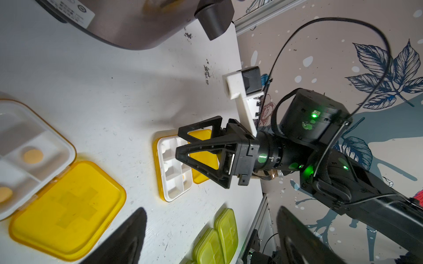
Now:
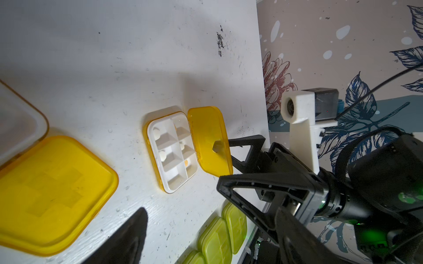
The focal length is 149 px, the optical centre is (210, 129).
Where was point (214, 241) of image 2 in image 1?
[208, 251]
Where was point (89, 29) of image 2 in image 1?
[105, 76]
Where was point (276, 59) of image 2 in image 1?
hidden
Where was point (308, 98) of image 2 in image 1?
moved
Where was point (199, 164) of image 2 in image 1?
[193, 181]
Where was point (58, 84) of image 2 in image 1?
[81, 120]
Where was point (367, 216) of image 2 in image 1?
moved
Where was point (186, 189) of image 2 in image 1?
[181, 202]
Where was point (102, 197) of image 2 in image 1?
[112, 211]
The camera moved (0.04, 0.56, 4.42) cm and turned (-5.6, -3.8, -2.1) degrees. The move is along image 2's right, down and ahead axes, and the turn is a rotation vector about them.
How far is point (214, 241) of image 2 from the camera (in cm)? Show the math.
Match in image 1: (208, 251)
Lens distortion: small, but non-square pixels can throw off triangulation
Depth by eye ≈ 26.0 cm
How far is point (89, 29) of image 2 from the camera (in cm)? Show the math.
Match in image 1: (105, 76)
Lens distortion: small, but non-square pixels can throw off triangulation
Depth by eye ≈ 14.6 cm
